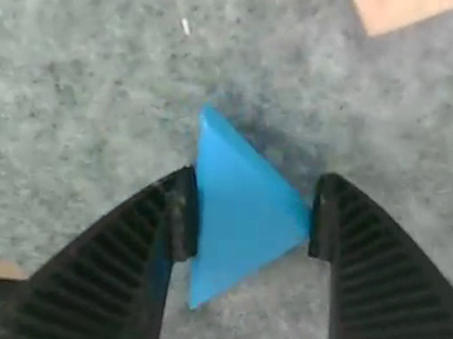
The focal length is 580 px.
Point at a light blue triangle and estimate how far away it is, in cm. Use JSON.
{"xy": [236, 214], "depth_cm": 11.1}
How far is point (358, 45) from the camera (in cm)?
10.6
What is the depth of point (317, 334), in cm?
14.5
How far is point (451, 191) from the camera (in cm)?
12.1
